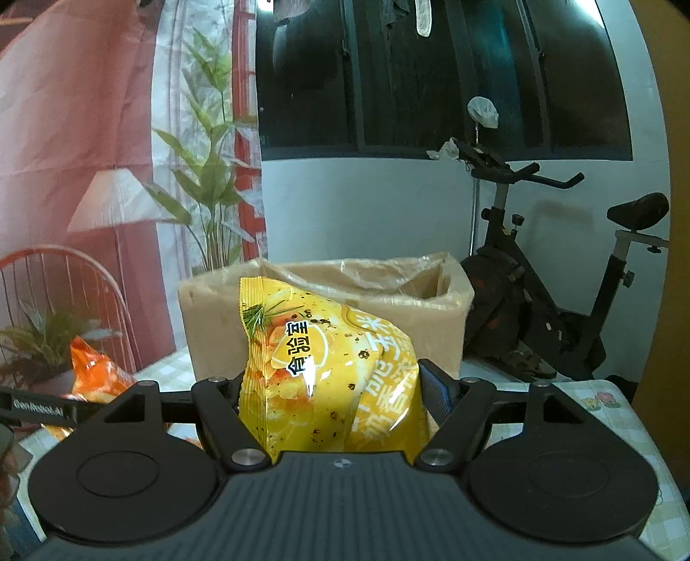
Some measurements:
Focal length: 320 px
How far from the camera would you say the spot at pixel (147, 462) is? Roughly 0.05 metres
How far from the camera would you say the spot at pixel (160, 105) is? Roughly 0.58 metres
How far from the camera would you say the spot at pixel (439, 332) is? Roughly 0.24 metres
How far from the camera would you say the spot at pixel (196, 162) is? Roughly 0.71 metres
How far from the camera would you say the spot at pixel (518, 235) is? Roughly 1.37 metres
